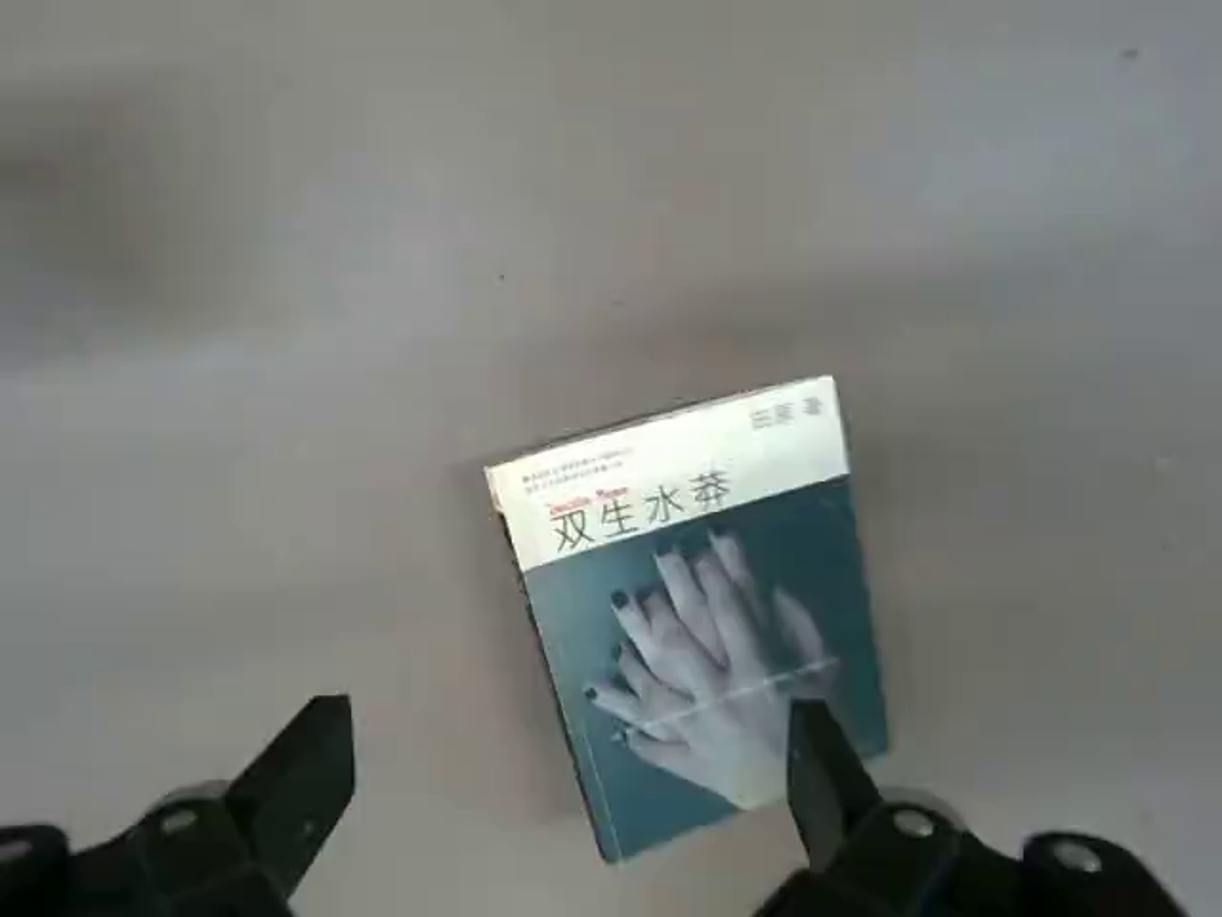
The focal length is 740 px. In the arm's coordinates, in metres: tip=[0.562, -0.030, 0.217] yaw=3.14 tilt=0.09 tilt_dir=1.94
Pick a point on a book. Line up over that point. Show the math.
Book: pixel (684, 545)
Spot straight below the gripper: (589, 496)
Error right in the picture ~ 0.044 m
Error up in the picture ~ -0.026 m
Picture right, in the arm's axes = (cos(yaw), sin(yaw)) = (cos(3.14), sin(3.14)) = (-1.000, 0.002)
Picture up, in the arm's axes = (-sin(yaw), cos(yaw)) = (-0.002, -1.000)
Move = error right * picture right + error up * picture up = 0.044 * (-1.000, 0.002) + (-0.026) * (-0.002, -1.000) = (-0.044, 0.026) m
New position = tip + move = (0.562, -0.030) + (-0.044, 0.026) = (0.518, -0.004) m
Length of the move = sqrt((-0.044)**2 + 0.026**2) = 0.051 m
Already lined up (within 0.02 m)? 0.051 >= 0.02, so no
